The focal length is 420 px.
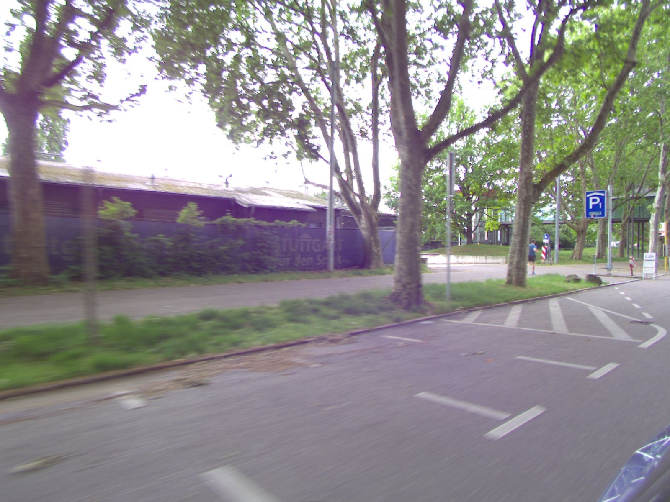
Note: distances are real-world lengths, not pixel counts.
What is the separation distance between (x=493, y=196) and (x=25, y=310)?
3942cm

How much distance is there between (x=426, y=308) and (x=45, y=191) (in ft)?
50.7

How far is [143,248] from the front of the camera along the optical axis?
14.2m

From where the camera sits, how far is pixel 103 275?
41.9 ft

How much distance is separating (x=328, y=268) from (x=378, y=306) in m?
8.31

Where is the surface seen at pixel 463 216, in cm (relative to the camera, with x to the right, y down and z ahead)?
(1244, -324, 4088)

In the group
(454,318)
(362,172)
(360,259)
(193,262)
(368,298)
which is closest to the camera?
(454,318)

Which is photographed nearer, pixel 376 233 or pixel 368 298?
pixel 368 298

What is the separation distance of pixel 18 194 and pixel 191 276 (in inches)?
204

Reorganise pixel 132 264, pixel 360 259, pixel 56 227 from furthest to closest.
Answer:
pixel 360 259, pixel 132 264, pixel 56 227

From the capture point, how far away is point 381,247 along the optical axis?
20.7 meters

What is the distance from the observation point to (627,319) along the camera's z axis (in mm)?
9399

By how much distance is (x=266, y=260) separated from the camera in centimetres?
1691

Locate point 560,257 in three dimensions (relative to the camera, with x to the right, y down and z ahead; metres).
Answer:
(21.53, 0.55, 40.78)

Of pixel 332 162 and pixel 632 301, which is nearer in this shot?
pixel 632 301

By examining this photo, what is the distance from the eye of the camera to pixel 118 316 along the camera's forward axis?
7373 millimetres

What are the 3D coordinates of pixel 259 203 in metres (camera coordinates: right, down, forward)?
(-3.86, -2.33, 21.04)

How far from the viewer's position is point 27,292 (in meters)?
10.0

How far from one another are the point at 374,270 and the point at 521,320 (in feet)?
32.3

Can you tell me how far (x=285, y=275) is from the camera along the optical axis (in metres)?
15.9

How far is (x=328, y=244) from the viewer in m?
18.5

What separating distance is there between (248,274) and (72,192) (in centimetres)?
835

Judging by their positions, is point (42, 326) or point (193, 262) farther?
point (193, 262)
